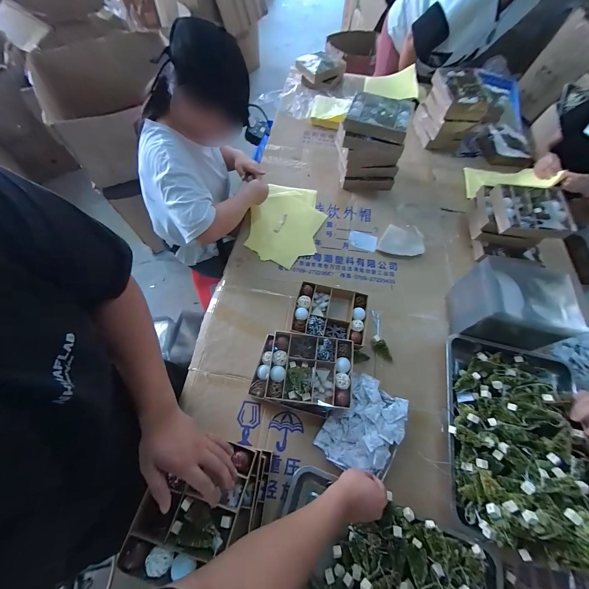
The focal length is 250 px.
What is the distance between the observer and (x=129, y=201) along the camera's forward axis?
1238 mm

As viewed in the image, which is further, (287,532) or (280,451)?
(280,451)

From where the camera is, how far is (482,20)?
3.536 ft

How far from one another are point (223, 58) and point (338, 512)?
94.8 cm

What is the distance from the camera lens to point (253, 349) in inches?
27.61

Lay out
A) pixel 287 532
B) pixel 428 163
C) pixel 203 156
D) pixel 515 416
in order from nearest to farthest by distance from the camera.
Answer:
pixel 287 532 < pixel 515 416 < pixel 203 156 < pixel 428 163

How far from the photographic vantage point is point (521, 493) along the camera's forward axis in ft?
1.601

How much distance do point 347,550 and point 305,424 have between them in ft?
0.791

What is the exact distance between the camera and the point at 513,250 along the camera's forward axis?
34.58 inches

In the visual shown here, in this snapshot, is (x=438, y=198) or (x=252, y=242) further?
(x=438, y=198)

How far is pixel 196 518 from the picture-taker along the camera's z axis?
429 mm

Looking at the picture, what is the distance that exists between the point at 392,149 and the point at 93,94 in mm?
1555

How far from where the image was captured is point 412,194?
40.79 inches

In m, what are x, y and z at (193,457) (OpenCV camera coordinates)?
(-0.154, 0.250, 0.388)

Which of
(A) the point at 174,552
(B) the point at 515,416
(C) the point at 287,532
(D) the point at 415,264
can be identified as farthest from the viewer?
(D) the point at 415,264

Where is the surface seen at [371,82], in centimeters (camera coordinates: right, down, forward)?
(40.4, -111.1, 132.9)

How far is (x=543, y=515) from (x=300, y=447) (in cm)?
46.2

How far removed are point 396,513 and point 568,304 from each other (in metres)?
0.664

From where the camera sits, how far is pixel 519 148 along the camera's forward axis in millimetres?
1093

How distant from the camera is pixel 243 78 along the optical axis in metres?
0.629

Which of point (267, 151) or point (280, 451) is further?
point (267, 151)

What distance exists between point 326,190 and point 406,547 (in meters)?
1.037

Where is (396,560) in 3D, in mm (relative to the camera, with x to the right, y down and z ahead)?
(186, 485, 463)
